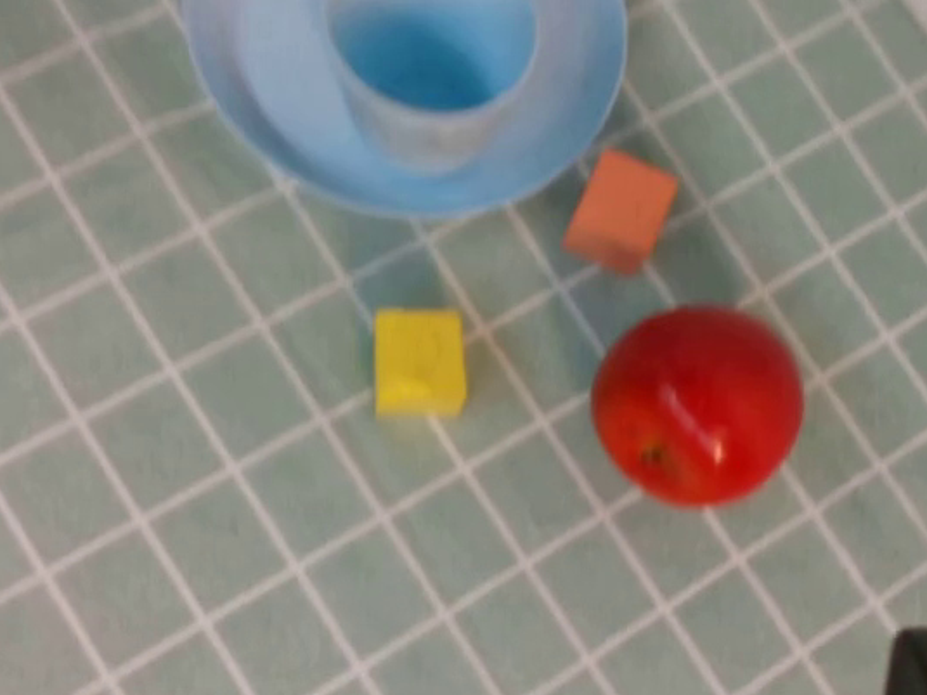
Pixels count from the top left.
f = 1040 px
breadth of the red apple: 82 mm.
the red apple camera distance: 396 mm.
